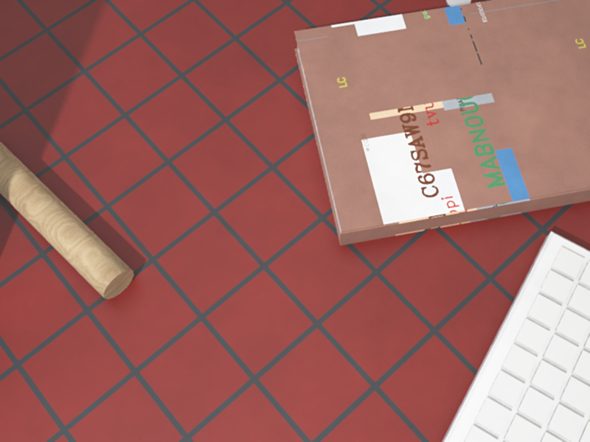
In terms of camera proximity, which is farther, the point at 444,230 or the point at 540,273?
the point at 444,230

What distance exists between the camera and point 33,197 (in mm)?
450

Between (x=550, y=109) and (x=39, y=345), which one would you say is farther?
(x=550, y=109)

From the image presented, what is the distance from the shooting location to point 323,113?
1.571ft

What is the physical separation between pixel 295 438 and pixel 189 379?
0.076 m

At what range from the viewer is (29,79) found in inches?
20.46

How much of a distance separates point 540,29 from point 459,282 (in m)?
0.209

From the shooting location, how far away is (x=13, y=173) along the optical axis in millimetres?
458

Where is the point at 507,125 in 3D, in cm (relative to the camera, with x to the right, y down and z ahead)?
(15.0, -6.7, 47.3)

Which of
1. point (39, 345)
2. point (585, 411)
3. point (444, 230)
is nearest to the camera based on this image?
point (585, 411)

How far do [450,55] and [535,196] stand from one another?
4.91 inches

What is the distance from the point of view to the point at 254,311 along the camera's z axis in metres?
0.443

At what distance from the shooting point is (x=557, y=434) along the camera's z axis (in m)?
0.396

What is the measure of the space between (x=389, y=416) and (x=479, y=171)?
0.573 ft

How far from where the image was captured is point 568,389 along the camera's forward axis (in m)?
0.404

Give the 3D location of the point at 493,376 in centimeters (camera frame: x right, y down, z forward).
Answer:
(12.1, 9.5, 41.0)

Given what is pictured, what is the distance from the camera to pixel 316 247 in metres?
0.461

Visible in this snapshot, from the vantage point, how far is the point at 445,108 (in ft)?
1.572

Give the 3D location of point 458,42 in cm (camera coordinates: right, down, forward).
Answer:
(12.2, -13.4, 50.3)

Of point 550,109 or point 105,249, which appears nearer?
point 105,249

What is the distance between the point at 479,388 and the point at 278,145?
0.218 meters

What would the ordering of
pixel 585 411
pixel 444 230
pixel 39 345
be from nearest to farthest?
pixel 585 411 → pixel 39 345 → pixel 444 230

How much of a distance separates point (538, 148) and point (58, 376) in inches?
13.93
